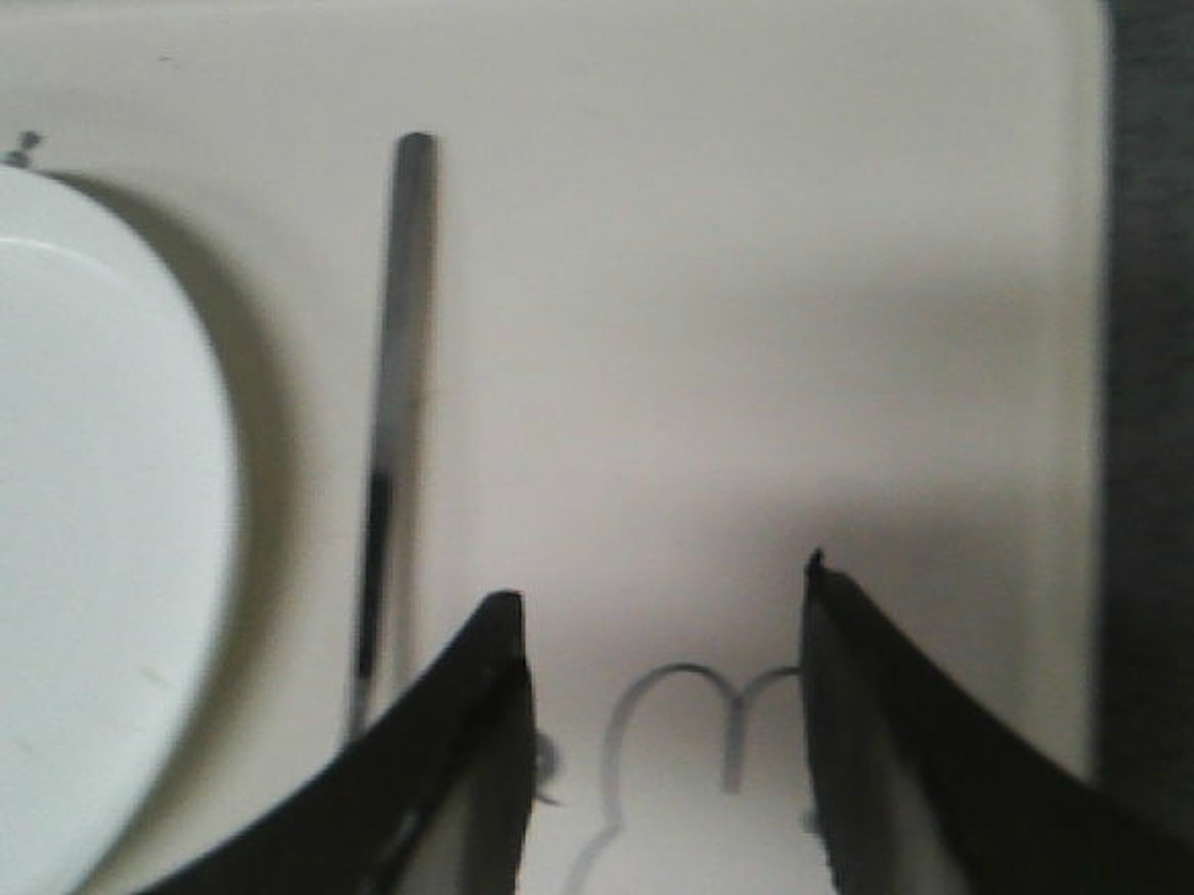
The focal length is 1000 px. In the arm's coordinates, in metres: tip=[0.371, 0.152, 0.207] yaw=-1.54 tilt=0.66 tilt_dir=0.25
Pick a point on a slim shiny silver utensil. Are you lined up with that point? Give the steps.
Slim shiny silver utensil: at (411, 246)
Where the gripper would land if lowered vertically: (747, 663)
Gap right in the picture ≈ -0.071 m
Gap up in the picture ≈ 0.093 m
Picture right, in the arm's axes = (cos(yaw), sin(yaw)) = (cos(-1.54), sin(-1.54)) = (0.031, -1.000)
Picture up, in the arm's axes = (-sin(yaw), cos(yaw)) = (1.000, 0.031)
Move = gap right × picture right + gap up × picture up = -0.071 × (0.031, -1.000) + 0.093 × (1.000, 0.031) = (0.091, 0.074) m
New position = tip + move = (0.371, 0.152) + (0.091, 0.074) = (0.462, 0.226) m
Distance to move = √(0.091² + 0.074²) = 0.117 m
Lined up (within 0.02 m)? 0.117 ≥ 0.02, so no
